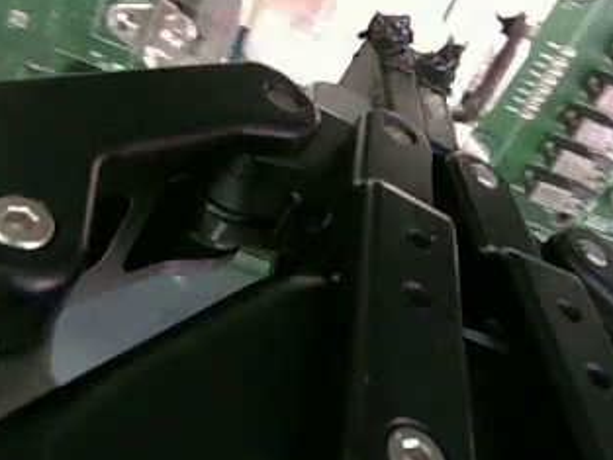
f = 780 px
(1) What distance is the spot at (28, 46) from the camera at in cm?
Solution: 19.4 cm.
(2) How much distance separates the camera from the spot at (116, 141) in cm?
Solution: 8.7 cm.
(3) Find out if the spot at (214, 222) is farther than 8 cm from the camera
Return a boolean.
Solution: True
(4) Which is more close to camera, the spot at (549, 327) or the spot at (416, 14)?
Solution: The spot at (549, 327).
(5) The spot at (361, 6): less than 7.3 cm from camera? Return a boolean.
Solution: False
(6) camera to the spot at (480, 16) distance pls
Report lengths in cm.
Solution: 17.1 cm.
